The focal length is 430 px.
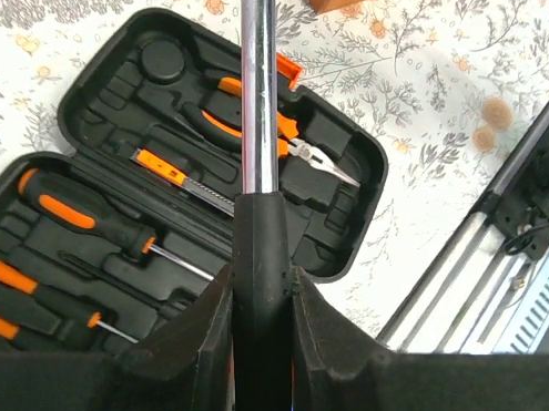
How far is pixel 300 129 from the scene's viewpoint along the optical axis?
0.376 m

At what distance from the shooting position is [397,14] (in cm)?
47.0

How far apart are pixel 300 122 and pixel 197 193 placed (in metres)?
0.112

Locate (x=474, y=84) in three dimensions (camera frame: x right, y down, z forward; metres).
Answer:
(0.221, -0.134, 0.479)

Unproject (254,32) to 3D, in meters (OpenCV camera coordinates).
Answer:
(-0.005, -0.047, 0.119)

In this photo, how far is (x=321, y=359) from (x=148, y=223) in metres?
0.267

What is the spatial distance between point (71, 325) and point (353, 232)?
0.228 metres

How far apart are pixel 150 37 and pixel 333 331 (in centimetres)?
34.4

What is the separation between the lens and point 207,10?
15.88 inches

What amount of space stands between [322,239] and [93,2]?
0.283 meters

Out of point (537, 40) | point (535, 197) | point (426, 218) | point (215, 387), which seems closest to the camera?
point (215, 387)

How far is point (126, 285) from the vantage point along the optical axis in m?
0.303

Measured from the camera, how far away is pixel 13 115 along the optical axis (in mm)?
331

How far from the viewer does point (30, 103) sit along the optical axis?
337 millimetres

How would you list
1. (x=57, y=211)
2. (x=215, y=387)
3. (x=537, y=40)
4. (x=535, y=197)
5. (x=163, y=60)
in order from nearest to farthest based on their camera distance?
(x=215, y=387) → (x=57, y=211) → (x=163, y=60) → (x=535, y=197) → (x=537, y=40)

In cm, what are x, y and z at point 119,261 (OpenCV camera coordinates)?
(-11.0, 4.0, 30.4)

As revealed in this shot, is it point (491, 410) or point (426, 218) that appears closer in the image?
point (491, 410)

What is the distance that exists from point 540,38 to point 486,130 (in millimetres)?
169

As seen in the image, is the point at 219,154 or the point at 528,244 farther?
the point at 528,244

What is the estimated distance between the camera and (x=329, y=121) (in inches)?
14.90

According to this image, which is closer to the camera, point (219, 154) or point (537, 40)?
point (219, 154)

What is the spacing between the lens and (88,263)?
0.998 feet

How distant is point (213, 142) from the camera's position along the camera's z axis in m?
0.357
